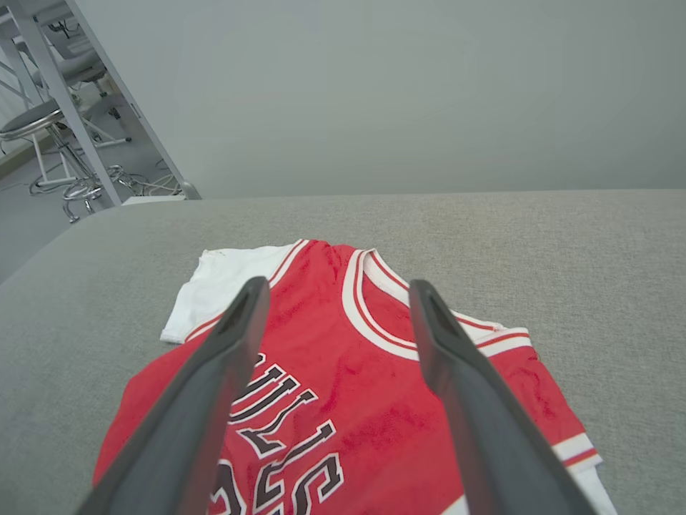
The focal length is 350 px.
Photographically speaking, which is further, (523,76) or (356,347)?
(523,76)

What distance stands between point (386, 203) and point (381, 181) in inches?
10.14

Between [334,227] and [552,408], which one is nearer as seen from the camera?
[552,408]

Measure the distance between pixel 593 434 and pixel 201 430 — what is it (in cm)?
24.0

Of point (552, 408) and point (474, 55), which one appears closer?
point (552, 408)

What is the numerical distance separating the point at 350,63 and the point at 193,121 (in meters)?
0.395

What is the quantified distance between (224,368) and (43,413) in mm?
372

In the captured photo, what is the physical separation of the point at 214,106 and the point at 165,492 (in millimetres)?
766

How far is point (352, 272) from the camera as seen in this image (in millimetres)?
331

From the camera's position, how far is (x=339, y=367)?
263 mm

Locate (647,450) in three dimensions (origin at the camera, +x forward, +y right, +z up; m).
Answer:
(0.198, 0.173, -0.109)

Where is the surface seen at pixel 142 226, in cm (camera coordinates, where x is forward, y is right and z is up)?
(53.1, -31.4, 4.8)

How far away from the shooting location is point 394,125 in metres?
0.595

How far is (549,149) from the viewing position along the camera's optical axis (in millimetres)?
534

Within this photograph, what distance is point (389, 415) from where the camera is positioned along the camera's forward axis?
0.232 meters

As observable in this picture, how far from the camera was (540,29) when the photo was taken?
0.434 m

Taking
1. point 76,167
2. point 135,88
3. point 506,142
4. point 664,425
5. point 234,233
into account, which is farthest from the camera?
point 76,167

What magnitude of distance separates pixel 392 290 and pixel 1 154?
357.2 centimetres

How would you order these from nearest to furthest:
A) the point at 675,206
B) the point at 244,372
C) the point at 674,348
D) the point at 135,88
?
the point at 244,372 < the point at 674,348 < the point at 675,206 < the point at 135,88

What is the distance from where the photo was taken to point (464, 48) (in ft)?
1.568

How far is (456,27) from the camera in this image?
1.520ft

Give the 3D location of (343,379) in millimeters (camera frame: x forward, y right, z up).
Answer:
(258, 0, -90)

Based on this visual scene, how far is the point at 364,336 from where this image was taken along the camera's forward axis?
0.914 ft
